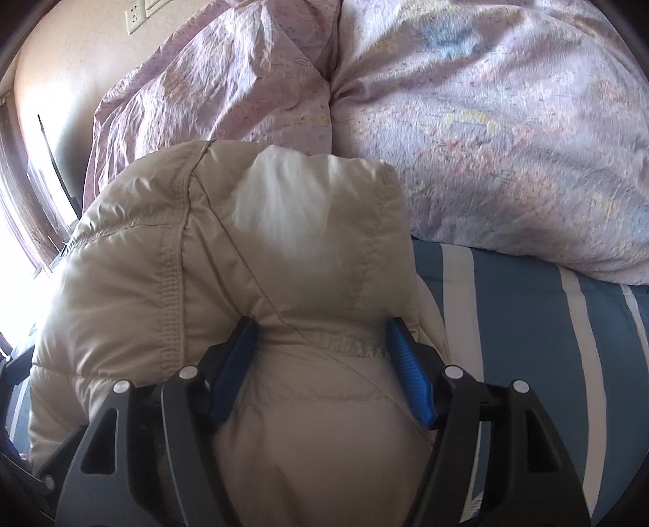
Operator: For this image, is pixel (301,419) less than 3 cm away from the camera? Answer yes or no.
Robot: no
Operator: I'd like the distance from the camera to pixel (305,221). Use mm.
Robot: approximately 108 mm
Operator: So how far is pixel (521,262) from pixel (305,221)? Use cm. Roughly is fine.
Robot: approximately 20 cm
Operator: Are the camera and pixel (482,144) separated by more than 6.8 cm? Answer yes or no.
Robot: yes
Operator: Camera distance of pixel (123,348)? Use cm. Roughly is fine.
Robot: approximately 8 cm
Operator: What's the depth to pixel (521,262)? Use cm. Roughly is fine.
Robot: approximately 18 cm
